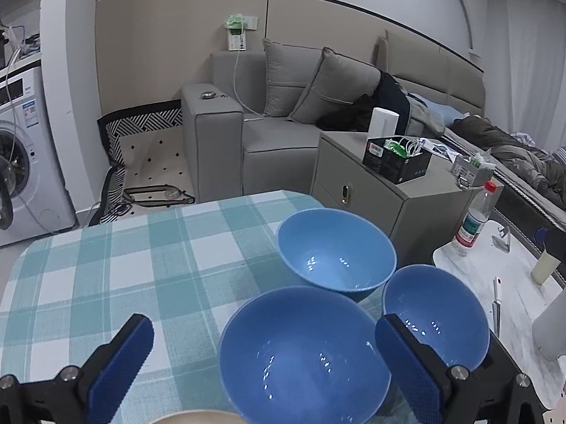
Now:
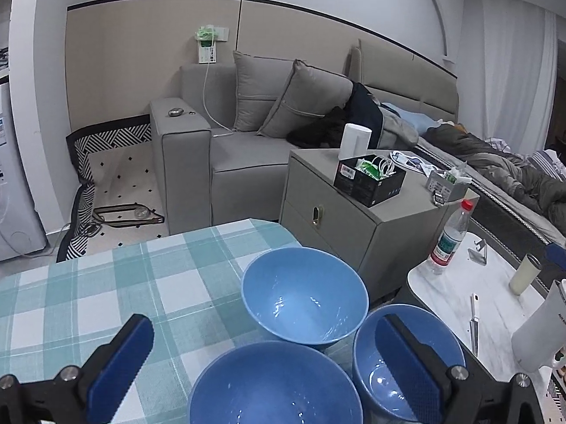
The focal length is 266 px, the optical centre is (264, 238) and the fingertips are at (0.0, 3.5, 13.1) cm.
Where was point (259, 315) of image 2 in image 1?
[293, 264]
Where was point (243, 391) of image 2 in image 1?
[272, 339]
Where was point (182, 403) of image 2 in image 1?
[210, 354]
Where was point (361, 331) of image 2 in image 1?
[390, 285]
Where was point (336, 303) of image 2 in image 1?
[364, 265]
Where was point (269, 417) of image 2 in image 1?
[295, 368]
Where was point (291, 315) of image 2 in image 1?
[322, 274]
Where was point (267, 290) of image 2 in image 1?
[300, 248]
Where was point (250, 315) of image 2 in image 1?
[285, 265]
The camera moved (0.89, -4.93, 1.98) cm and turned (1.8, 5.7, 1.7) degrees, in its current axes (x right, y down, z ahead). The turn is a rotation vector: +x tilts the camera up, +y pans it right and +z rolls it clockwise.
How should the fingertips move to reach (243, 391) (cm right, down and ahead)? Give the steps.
In image 1: (272, 339)
Lens distortion: too large to triangulate
Depth ≈ 26.6 cm
Right of the camera ≈ -2.4 cm
Down from the camera ≈ 17.4 cm
From the fingertips = (right, down, depth) − fingertips = (-2.4, 17.4, 26.6) − (0.0, 3.5, 13.1) = (-2.4, 13.9, 13.5) cm
Would the fingertips close on that exact spot? no
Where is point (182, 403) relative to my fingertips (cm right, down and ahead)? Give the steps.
In image 1: (210, 354)
Lens distortion: too large to triangulate
Depth ≈ 27.6 cm
Right of the camera ≈ -10.3 cm
Down from the camera ≈ 20.7 cm
From the fingertips = (right, down, depth) − fingertips = (-10.3, 20.7, 27.6) − (0.0, 3.5, 13.1) = (-10.3, 17.2, 14.5) cm
Would the fingertips close on that exact spot? no
